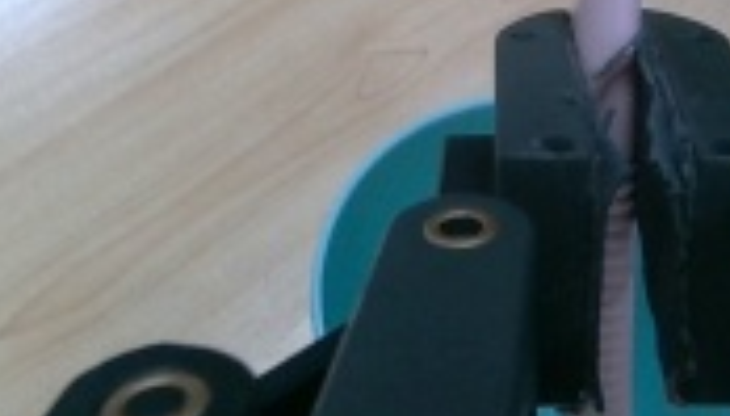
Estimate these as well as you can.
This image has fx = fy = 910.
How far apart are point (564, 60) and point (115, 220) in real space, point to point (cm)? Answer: About 22 centimetres apart.
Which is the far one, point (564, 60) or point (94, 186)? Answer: Point (94, 186) is further away.
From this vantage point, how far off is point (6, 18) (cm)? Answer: 33 centimetres.
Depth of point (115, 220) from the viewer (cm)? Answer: 29 centimetres.
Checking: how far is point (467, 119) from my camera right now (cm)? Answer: Its depth is about 19 centimetres.
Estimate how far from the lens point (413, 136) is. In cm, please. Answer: About 19 centimetres.
